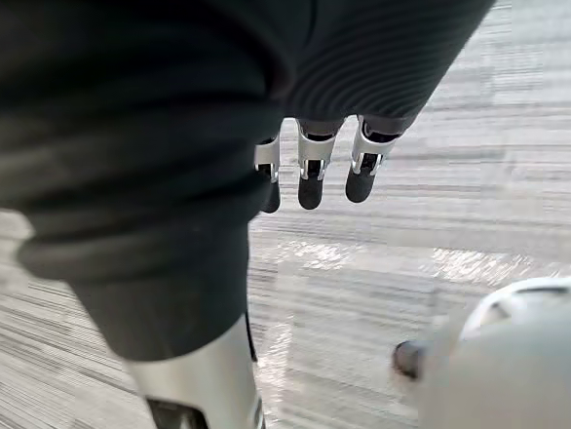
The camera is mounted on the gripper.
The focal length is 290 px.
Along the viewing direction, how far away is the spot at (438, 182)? Roughly 57 cm.
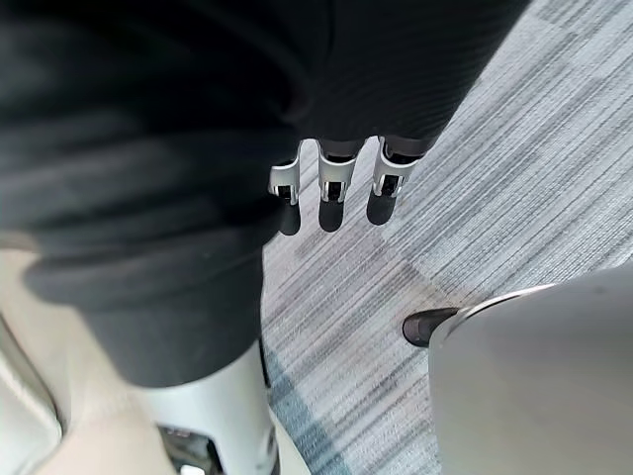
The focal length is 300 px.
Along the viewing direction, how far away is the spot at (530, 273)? Roughly 50 cm.
